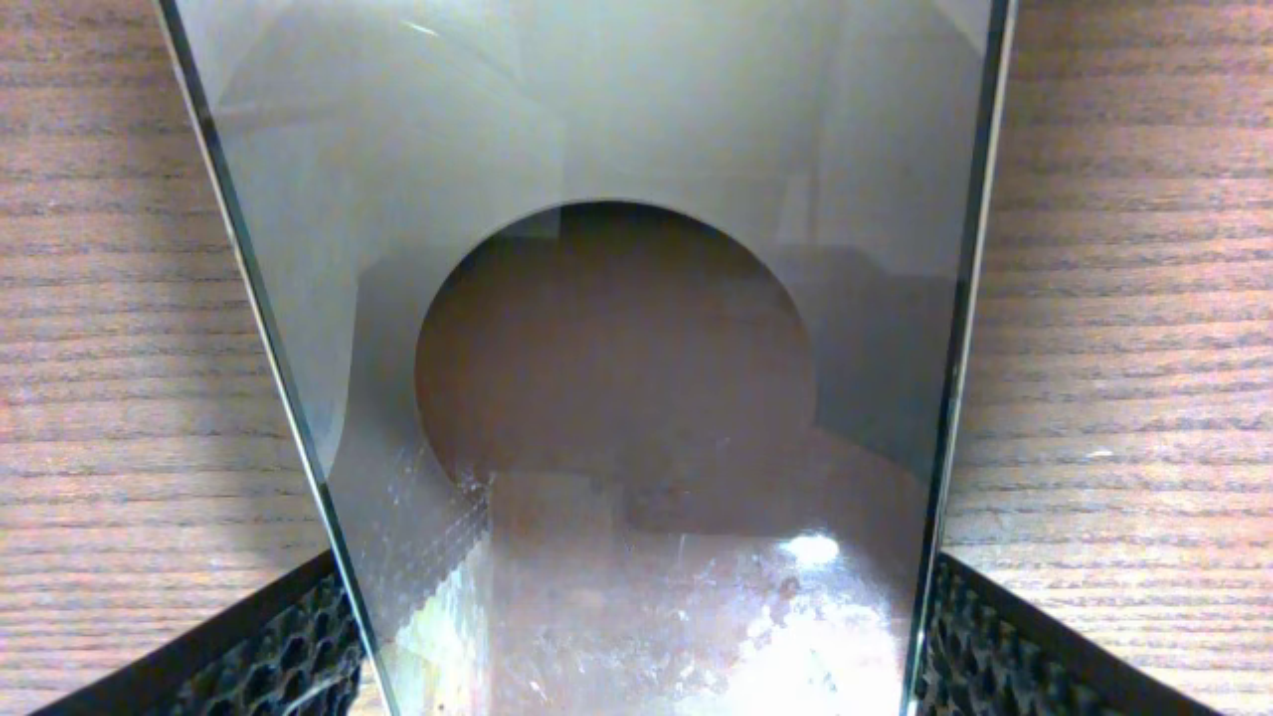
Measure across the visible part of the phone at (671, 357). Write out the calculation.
Real span ≈ 8.6 cm
Endpoints: (269, 357), (963, 357)
Span in the image = 963 - 269 = 694 px
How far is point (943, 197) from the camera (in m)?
0.072
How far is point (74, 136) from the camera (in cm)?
7.1
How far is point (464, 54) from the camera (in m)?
0.066
